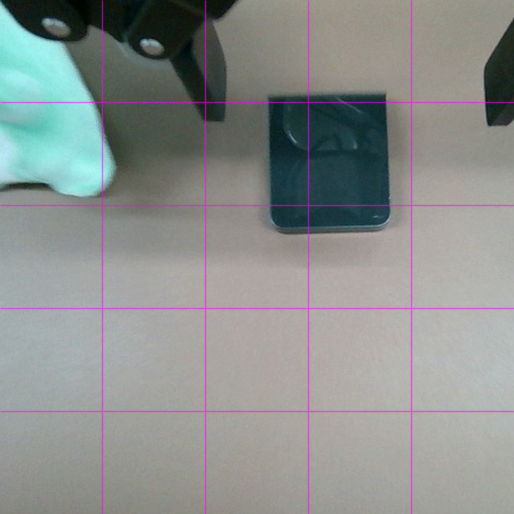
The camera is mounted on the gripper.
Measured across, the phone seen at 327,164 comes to 7.5 cm.
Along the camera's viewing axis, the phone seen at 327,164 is 27.7 cm out.
